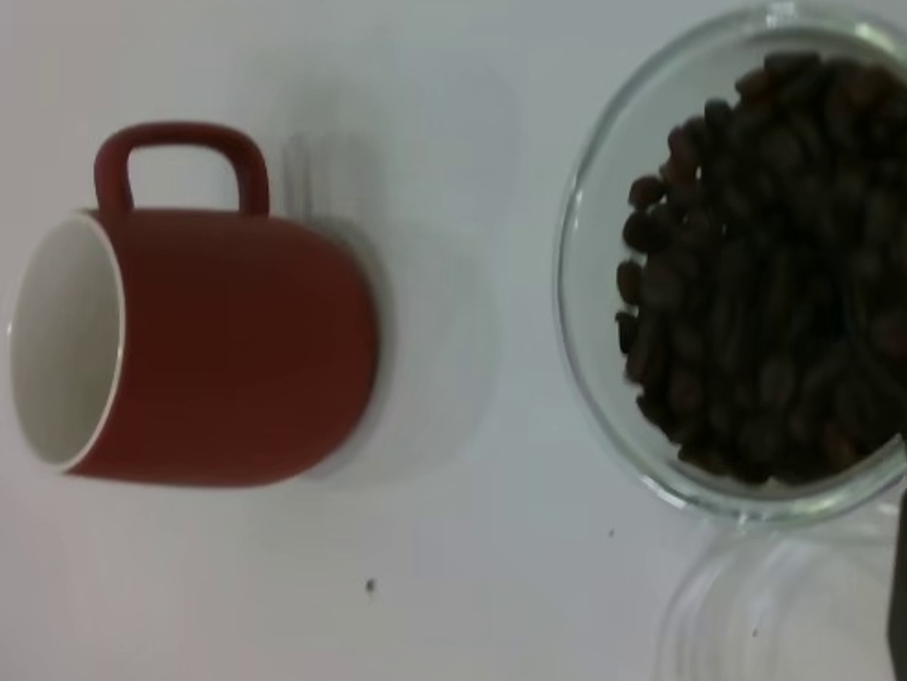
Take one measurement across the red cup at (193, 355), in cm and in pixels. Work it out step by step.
Real size: about 12.5 cm
Opposite edges: (193, 124), (193, 483)
Size in the image = 483 - 124 = 359 px
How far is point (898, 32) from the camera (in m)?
0.263
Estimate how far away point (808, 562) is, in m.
0.264
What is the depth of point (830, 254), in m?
0.189
